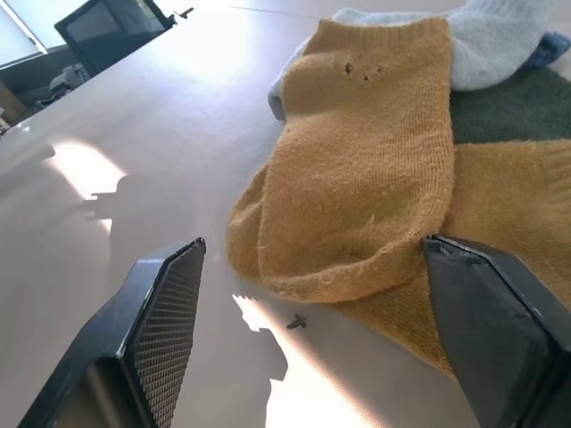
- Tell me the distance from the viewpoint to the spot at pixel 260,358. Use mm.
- 143 mm
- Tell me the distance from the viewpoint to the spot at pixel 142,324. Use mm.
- 61 mm
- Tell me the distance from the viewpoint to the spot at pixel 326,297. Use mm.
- 110 mm
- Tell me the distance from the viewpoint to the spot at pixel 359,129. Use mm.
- 151 mm
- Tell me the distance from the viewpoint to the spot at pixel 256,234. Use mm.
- 142 mm
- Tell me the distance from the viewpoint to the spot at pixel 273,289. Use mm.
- 120 mm
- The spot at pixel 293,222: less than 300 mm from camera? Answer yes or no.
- yes
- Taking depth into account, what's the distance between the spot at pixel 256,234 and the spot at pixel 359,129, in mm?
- 63 mm
